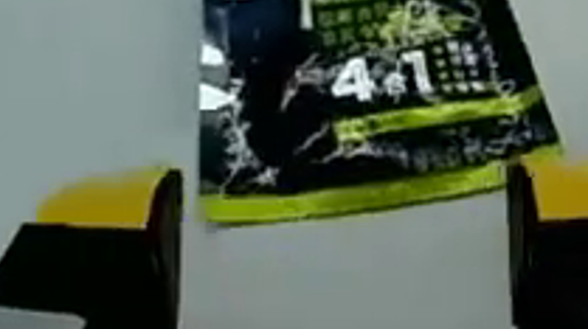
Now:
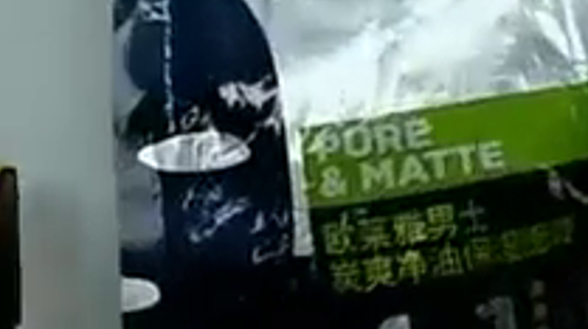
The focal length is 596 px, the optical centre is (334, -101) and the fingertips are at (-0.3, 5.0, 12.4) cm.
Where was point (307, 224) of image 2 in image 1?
[309, 14]
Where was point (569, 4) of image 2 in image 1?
out of view
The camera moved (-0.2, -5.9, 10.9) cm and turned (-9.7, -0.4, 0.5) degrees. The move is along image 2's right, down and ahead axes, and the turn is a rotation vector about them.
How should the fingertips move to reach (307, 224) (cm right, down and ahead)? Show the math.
Same point in image 1: (309, 14)
Lens distortion: too large to triangulate
Depth ~ 10.4 cm
Right of the camera ~ -0.5 cm
Down from the camera ~ 6.4 cm
From the fingertips = (right, down, depth) - fingertips = (-0.5, 6.4, 10.4) - (-0.3, 5.0, 12.4) = (-0.2, 1.4, -2.0) cm
Between the fingers? maybe
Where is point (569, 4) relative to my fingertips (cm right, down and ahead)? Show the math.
Same point in image 1: out of view, so can't triangulate
Depth ~ 13.2 cm
Right of the camera ~ 5.6 cm
Down from the camera ~ 2.5 cm
From the fingertips = (right, down, depth) - fingertips = (5.6, 2.5, 13.2) - (-0.3, 5.0, 12.4) = (5.9, -2.5, 0.8) cm
Between the fingers? no
